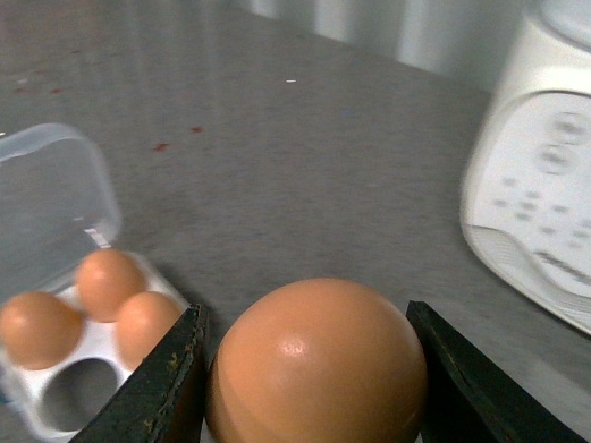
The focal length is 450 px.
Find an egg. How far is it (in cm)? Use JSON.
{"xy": [317, 392], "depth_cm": 7.2}
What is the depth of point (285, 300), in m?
0.084
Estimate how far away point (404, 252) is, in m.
0.343
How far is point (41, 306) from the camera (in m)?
0.249
